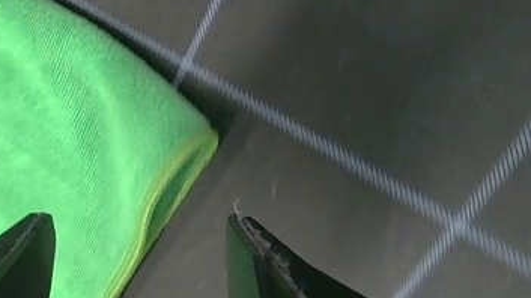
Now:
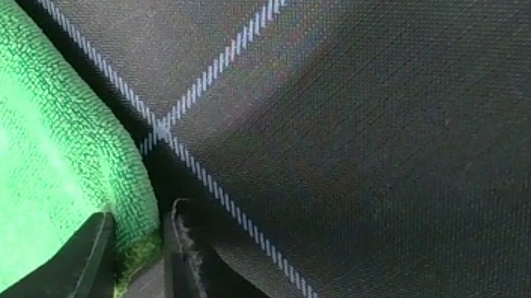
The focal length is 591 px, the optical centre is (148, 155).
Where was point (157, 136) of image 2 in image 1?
[184, 69]
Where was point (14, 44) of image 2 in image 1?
[74, 30]
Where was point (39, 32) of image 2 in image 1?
[89, 21]
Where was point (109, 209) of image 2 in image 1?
[162, 130]
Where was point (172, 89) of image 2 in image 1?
[187, 33]
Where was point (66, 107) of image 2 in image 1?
[115, 60]
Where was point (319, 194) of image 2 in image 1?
[301, 66]
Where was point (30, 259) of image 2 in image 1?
[107, 203]
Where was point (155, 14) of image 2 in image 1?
out of view
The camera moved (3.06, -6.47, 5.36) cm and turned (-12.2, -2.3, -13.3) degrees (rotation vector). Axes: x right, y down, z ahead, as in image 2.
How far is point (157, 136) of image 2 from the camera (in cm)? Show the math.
In image 1: (184, 69)
Lens distortion: small
With the camera's turn undone = (184, 69) rotated by (12.2, 2.3, 13.3) degrees = (245, -51)
Parallax in y = -51 - 136 = -187 px
Pixels from centre = -51 - 155 = -206 px
Depth = (focal length · move down - pixels from centre · move ahead) / parallax = (591 · (-6.47) - (-206) · 5.36) / (-187) = (-3823.77 - (-1104.16)) / (-187) = -2719.61 / (-187) = 14.5 cm
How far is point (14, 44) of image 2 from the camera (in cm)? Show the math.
In image 1: (74, 30)
Lens distortion: small
With the camera's turn undone = (74, 30) rotated by (12.2, 2.3, 13.3) degrees = (141, -120)
Parallax in y = -120 - 44 = -164 px
Pixels from centre = -120 - 155 = -275 px
Depth = (focal length · move down - pixels from centre · move ahead) / parallax = (591 · (-6.47) - (-275) · 5.36) / (-164) = (-3823.77 - (-1474)) / (-164) = -2349.77 / (-164) = 14.3 cm
